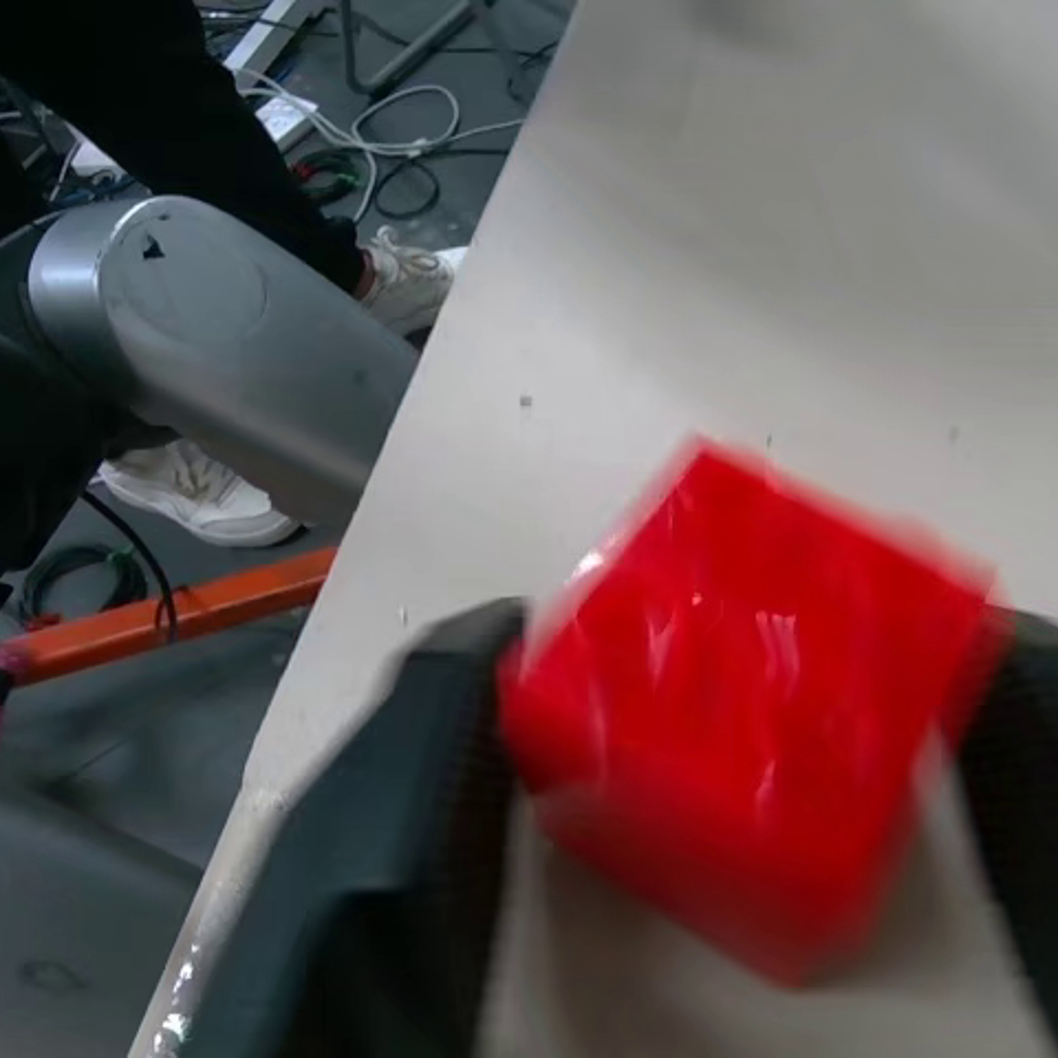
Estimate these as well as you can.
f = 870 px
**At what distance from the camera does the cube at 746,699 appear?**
73 millimeters

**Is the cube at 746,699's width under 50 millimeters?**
Yes

